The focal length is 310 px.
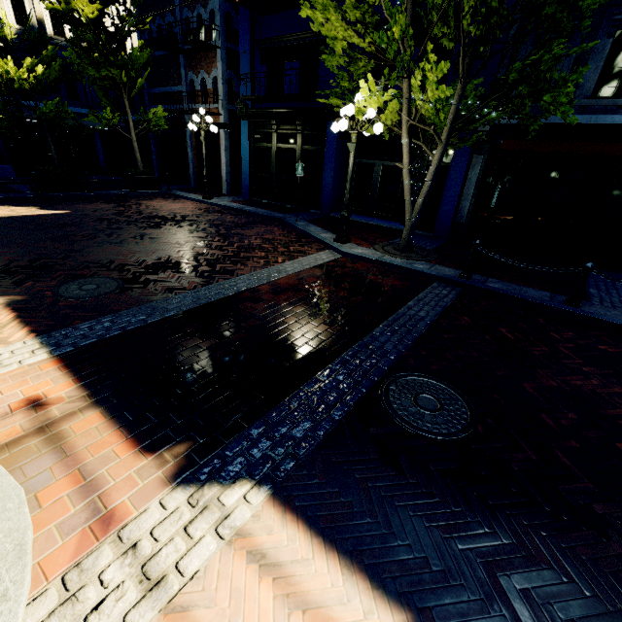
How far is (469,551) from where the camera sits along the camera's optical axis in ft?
7.09

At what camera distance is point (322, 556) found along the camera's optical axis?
2.06 meters

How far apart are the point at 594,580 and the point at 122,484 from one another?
11.0ft

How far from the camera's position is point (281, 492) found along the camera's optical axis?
243cm

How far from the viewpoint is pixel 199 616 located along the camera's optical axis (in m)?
1.75

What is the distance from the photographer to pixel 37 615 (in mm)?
1696

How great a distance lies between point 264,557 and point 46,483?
1747 mm

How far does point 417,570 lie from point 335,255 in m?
7.22

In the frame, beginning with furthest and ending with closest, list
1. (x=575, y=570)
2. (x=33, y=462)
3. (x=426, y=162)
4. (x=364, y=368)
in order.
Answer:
(x=426, y=162) → (x=364, y=368) → (x=33, y=462) → (x=575, y=570)

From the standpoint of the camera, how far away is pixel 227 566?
197 cm

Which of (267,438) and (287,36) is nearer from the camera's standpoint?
(267,438)

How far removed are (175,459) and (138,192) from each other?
16048 mm

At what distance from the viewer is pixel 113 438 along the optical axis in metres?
2.73

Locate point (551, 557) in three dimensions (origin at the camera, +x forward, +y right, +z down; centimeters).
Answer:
(217, 168, 172)

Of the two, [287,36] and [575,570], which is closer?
[575,570]

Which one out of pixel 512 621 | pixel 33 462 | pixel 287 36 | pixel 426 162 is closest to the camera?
pixel 512 621

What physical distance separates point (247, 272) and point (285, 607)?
224 inches

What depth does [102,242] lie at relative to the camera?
25.9ft

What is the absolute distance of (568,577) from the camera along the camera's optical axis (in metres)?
2.06

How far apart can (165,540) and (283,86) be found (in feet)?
52.0

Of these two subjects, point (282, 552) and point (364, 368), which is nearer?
point (282, 552)

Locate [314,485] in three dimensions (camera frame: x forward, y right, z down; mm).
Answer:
(2504, 27, 1405)

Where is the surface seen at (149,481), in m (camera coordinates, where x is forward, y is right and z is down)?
(2.42, -1.26, 1.33)
